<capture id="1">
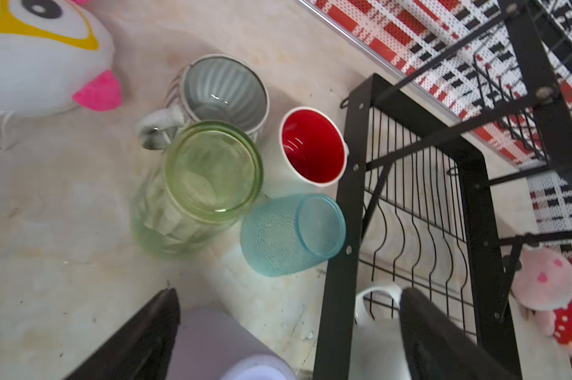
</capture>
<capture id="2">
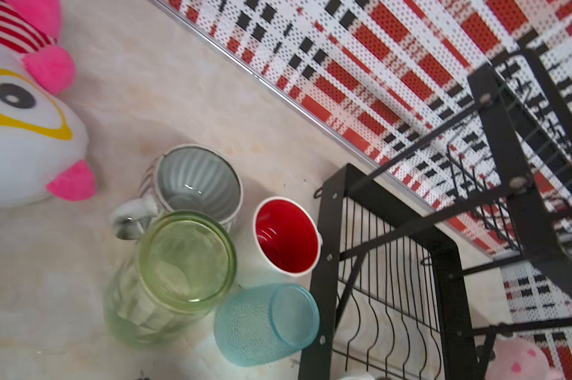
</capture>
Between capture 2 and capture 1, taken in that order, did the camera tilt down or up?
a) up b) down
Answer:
b
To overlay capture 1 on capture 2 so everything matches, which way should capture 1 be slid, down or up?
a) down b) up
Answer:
a
